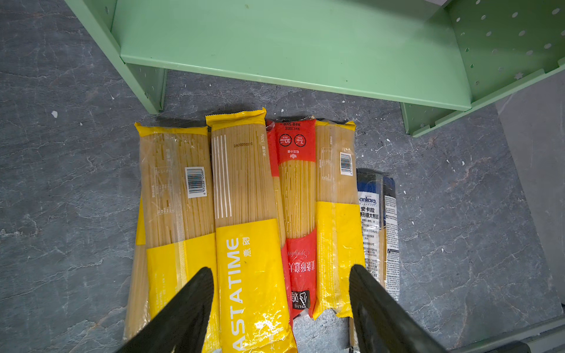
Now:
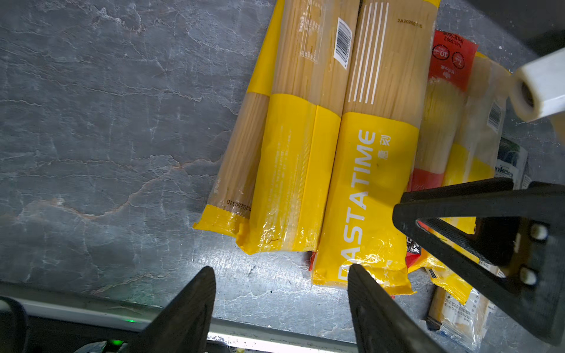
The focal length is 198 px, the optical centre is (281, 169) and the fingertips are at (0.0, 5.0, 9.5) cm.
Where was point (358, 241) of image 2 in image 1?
[242, 331]
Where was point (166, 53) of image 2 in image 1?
[64, 239]
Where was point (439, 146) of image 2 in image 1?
[304, 211]
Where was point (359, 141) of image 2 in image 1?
[228, 249]
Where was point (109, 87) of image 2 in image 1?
[19, 290]
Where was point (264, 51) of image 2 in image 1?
[141, 207]
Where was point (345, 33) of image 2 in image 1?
[195, 174]
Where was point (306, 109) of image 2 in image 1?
[173, 250]
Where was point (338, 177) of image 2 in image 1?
[219, 285]
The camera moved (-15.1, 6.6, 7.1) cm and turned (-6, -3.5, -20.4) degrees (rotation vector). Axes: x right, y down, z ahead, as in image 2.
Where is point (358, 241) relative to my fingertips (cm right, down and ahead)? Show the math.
Same point in image 1: (242, 331)
Lens distortion: small
Without the rotation = (242, 331) rotated by (6, 3.5, 20.4) degrees = (211, 278)
Parallax in x = 211 - 358 = -147 px
Pixels from centre = 211 - 281 = -70 px
Depth = (focal length * move right - pixels from centre * move ahead) / parallax = (198 * (-15.1) - (-70) * 7.1) / (-147) = (-2989.8 - (-497)) / (-147) = -2492.8 / (-147) = 17.0 cm
Right of the camera: about 6.6 cm
Down from the camera: about 5.7 cm
From the fingertips = (right, down, depth) - fingertips = (6.6, 5.7, 17.0) - (0.0, 5.0, 9.5) = (6.6, 0.7, 7.5) cm
Is that point where the fingertips would close? no
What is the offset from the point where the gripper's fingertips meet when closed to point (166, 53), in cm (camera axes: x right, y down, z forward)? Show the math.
Same point in image 1: (64, 239)
Lens distortion: small, but non-square pixels can throw off triangulation
Depth: about 19.6 cm
Right of the camera: about -11.4 cm
Down from the camera: about -10.8 cm
From the fingertips = (right, down, depth) - fingertips = (-11.4, -10.8, 19.6) - (0.0, 5.0, 9.5) = (-11.4, -15.8, 10.1) cm
Is that point where the fingertips would close? no
